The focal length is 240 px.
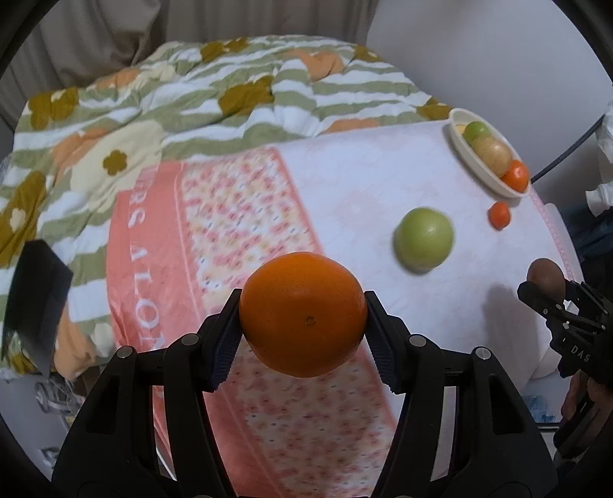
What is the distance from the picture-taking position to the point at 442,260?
178mm

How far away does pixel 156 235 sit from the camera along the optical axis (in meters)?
0.18

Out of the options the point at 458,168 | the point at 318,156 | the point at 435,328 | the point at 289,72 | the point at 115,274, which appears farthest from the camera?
the point at 289,72

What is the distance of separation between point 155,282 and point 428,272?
24.6 cm

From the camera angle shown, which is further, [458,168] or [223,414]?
[458,168]

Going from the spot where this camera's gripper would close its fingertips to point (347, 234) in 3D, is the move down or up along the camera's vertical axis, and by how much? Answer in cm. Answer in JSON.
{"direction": "up", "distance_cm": 3.5}

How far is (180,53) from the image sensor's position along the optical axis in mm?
636

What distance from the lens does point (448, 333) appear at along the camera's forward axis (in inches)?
7.07

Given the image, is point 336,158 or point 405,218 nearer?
point 405,218

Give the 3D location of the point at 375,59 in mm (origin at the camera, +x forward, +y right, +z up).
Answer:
(806, 312, 779)

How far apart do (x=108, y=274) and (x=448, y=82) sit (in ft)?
3.90

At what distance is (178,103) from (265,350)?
0.69 metres

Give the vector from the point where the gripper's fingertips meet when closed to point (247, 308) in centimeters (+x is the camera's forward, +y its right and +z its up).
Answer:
(-4.5, -2.2, 0.6)

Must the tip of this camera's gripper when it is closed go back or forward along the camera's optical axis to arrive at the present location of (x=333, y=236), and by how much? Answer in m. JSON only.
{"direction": "forward", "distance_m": 0.079}

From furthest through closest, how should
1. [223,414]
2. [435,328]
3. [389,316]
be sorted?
1. [435,328]
2. [223,414]
3. [389,316]

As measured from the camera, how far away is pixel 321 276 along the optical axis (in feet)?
0.30

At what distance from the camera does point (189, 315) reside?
16.1 cm

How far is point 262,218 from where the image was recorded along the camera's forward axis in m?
0.21

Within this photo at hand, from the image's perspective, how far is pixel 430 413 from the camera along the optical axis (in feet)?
0.13

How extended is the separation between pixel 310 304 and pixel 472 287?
219 mm

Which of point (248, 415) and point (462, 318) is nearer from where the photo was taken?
point (248, 415)

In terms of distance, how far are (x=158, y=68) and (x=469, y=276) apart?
1045 mm

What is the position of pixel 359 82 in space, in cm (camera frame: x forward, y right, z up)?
(69.3, 19.0, 53.6)

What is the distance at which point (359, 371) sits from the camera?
0.16 metres

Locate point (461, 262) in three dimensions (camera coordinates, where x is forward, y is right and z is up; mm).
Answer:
(215, 170, -31)

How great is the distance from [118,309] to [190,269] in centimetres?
7.5

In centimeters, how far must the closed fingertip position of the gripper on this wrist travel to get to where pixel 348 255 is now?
8.3
